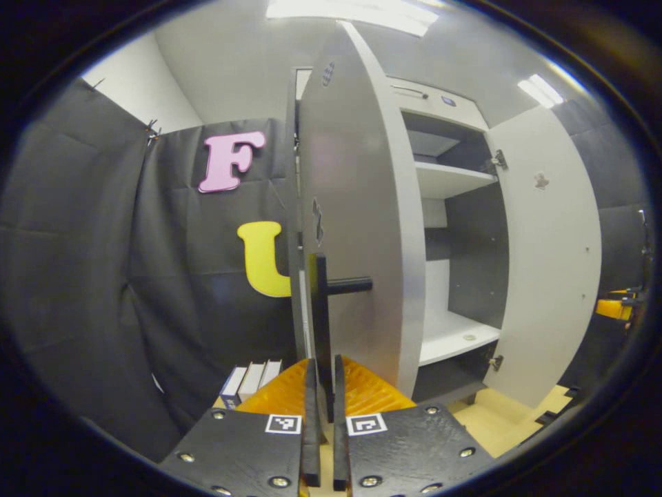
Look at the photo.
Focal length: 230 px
Query: what is distance of the shoe cabinet at 444,103 to the camera
Use a full sentence.
Result: The shoe cabinet at 444,103 appears at a camera distance of 244 millimetres.
Query: what is distance of the surface at 256,286 to the camera
Use a full sentence.
Result: The surface at 256,286 appears at a camera distance of 712 millimetres.
Query: what is distance of the surface at 158,362 to the camera
Use a full sentence.
Result: The surface at 158,362 appears at a camera distance of 578 millimetres.
